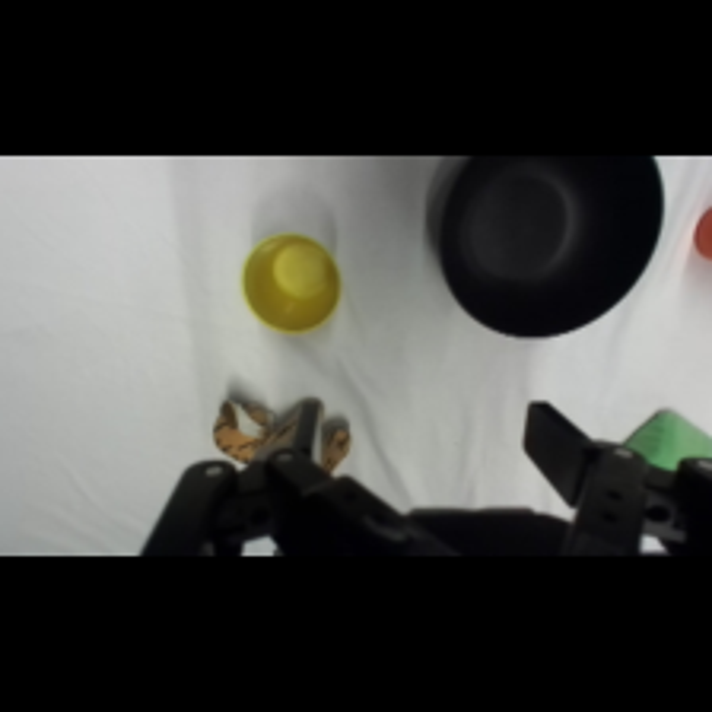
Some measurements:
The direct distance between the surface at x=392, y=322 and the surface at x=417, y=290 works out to 0.040 m.
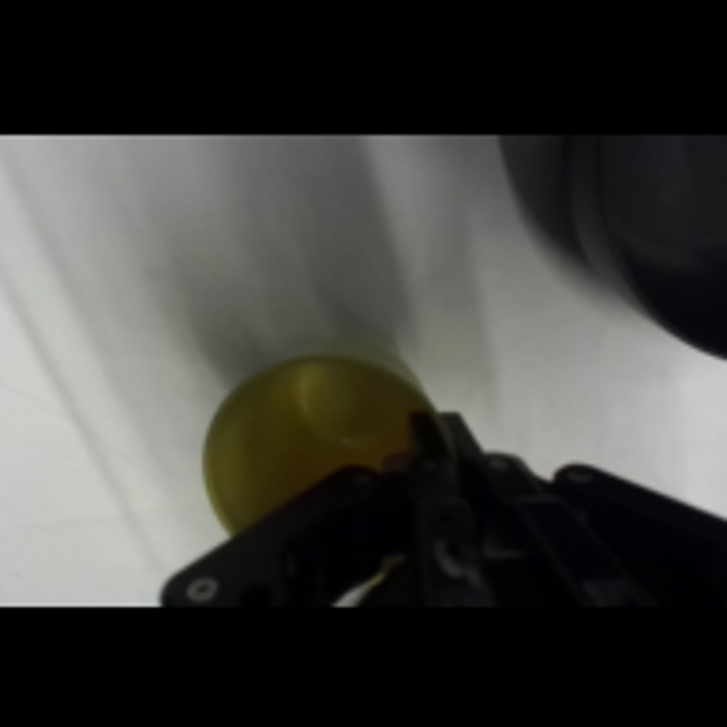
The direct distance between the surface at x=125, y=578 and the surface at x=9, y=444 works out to 0.089 m.
